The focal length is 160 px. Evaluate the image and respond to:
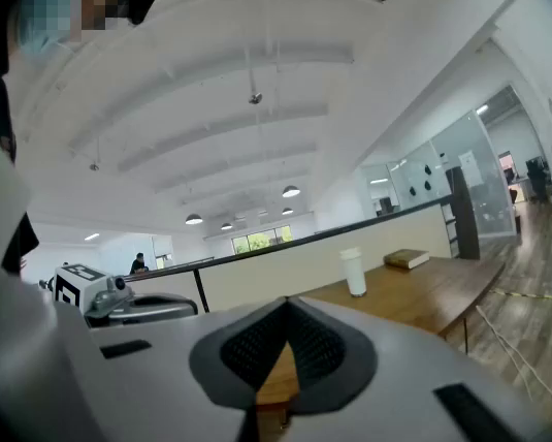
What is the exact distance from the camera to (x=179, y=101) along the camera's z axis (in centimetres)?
215.4

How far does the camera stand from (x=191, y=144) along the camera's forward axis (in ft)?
10.63

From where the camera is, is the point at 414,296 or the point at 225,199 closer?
the point at 414,296

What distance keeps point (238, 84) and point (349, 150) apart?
2.47 m

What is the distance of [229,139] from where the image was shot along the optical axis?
137.31 inches

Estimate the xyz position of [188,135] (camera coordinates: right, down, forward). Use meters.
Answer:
(-2.030, -1.918, 3.083)

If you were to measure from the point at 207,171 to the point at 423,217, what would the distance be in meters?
4.87

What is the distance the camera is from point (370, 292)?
52.6 centimetres

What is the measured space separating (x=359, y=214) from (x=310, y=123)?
258.6 centimetres

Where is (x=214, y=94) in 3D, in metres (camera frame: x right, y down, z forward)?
(-1.152, -2.236, 2.253)

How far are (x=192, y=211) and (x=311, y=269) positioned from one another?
19.860 feet

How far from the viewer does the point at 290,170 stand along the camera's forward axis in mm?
5496

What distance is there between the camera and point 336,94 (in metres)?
2.55

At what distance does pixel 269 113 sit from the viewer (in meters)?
3.01

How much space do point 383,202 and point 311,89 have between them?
2600 mm

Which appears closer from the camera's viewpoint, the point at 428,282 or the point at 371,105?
the point at 428,282

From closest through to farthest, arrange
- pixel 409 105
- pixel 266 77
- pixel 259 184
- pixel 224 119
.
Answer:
pixel 409 105, pixel 266 77, pixel 224 119, pixel 259 184

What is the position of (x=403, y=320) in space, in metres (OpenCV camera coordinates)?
(0.336, 0.272, 0.293)

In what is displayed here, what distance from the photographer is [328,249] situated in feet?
2.68

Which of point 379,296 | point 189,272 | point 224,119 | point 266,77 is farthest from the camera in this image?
point 224,119

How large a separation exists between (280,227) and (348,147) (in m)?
3.73

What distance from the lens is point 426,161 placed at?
261.2cm

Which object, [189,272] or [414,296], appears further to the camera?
[189,272]
